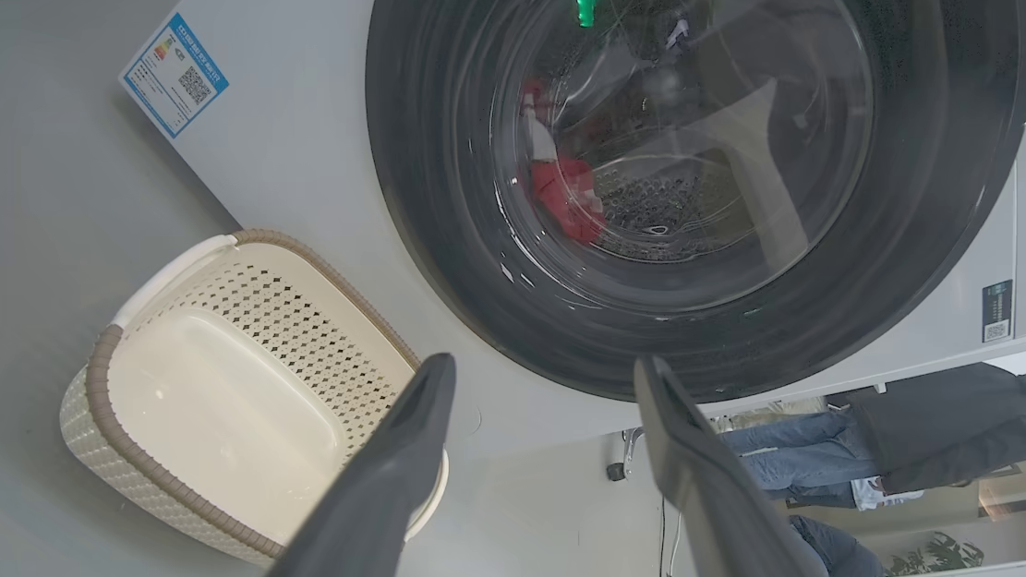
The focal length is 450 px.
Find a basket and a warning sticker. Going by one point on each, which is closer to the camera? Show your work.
Basket: pixel (231, 395), depth ≈ 42.6 cm
Warning sticker: pixel (173, 77), depth ≈ 38.1 cm
Compare the depths: 38.1 < 42.6
Answer: warning sticker
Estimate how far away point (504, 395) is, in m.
0.526
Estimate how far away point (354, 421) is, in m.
0.499
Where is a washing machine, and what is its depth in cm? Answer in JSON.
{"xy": [715, 169], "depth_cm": 40.4}
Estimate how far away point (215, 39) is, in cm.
35.5
